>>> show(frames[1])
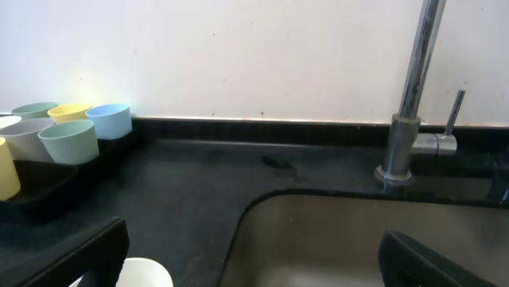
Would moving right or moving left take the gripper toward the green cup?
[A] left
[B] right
A
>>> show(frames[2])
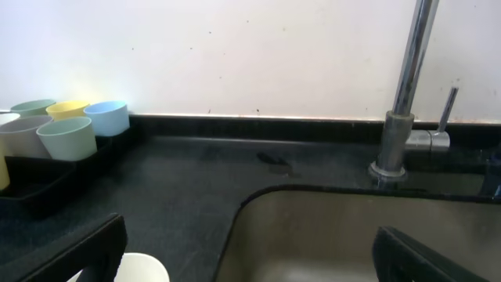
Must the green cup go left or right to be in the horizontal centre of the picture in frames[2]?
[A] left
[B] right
B
